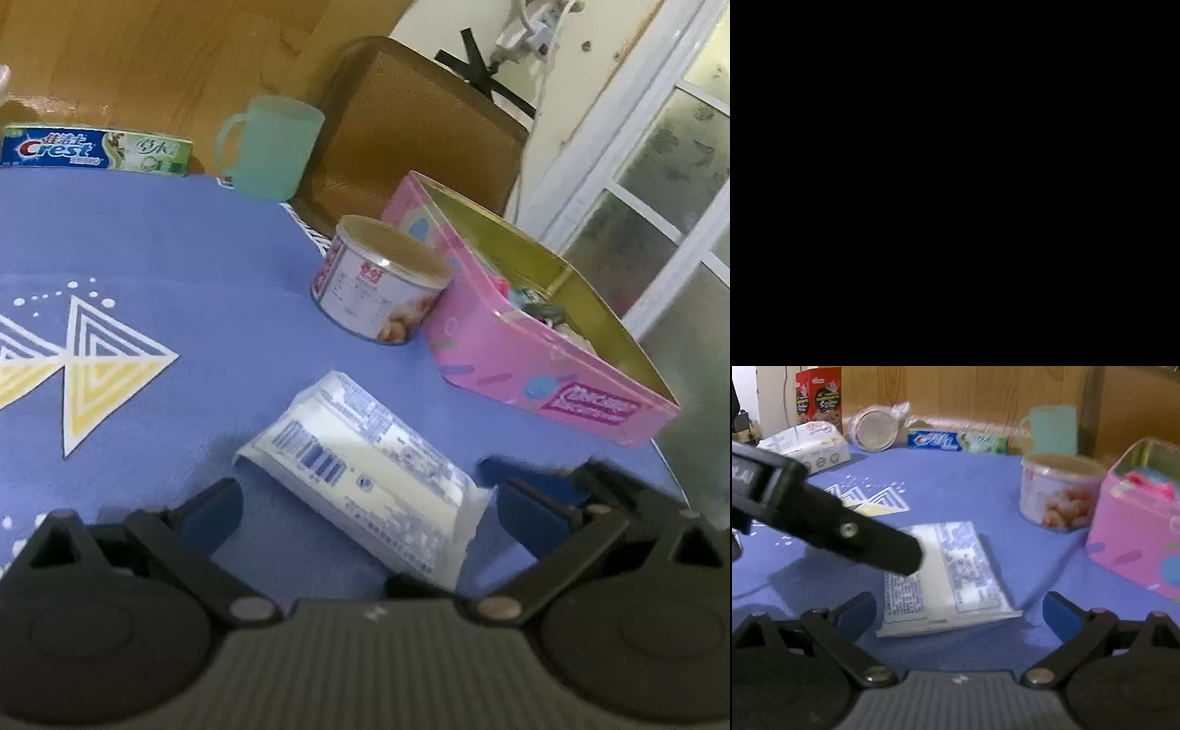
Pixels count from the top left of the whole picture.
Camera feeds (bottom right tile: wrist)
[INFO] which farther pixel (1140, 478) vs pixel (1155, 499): Pixel (1140, 478)
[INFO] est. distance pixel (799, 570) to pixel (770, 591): 1.2 inches
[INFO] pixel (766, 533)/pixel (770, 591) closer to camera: Pixel (770, 591)
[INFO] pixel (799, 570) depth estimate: 7.4 inches
